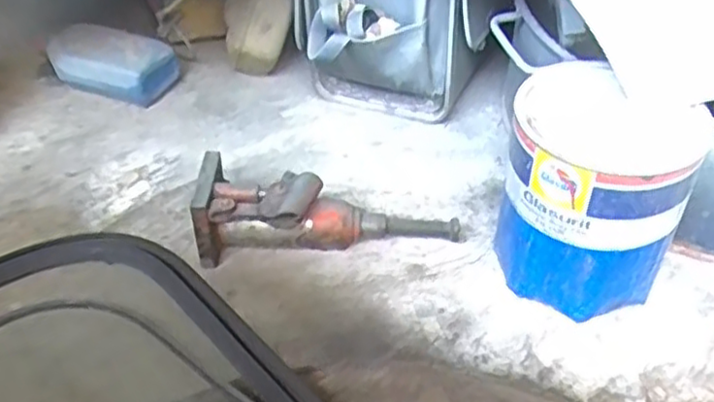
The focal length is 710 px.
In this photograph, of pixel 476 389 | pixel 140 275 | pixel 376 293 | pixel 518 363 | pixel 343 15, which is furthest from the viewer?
pixel 343 15

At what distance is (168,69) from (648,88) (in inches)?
26.36

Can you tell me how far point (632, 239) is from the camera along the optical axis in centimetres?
61.2

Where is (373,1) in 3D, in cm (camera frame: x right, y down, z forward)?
(2.0, -23.3, 82.4)

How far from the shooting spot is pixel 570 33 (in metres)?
0.754

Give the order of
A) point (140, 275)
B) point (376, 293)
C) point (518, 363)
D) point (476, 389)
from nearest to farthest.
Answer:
point (476, 389)
point (140, 275)
point (518, 363)
point (376, 293)

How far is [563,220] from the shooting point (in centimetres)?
61.3

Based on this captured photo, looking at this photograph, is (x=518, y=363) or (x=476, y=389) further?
(x=518, y=363)

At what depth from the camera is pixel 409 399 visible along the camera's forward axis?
17.07 inches

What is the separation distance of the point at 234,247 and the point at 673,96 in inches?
17.84

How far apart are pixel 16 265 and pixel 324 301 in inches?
12.13

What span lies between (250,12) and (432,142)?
0.308 m

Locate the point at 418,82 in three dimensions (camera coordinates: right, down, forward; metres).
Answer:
(0.079, -0.153, 0.910)

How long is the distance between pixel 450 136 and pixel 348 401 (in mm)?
564

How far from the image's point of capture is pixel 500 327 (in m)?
0.692

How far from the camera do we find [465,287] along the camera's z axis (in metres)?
0.732

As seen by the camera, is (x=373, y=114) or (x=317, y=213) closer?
(x=317, y=213)

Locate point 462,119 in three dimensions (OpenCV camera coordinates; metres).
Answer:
(0.144, -0.111, 0.964)

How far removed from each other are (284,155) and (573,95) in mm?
419

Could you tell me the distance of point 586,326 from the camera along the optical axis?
69.5cm

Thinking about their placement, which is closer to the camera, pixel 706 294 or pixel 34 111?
pixel 706 294

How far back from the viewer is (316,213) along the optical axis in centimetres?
75.4

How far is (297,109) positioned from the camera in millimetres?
988
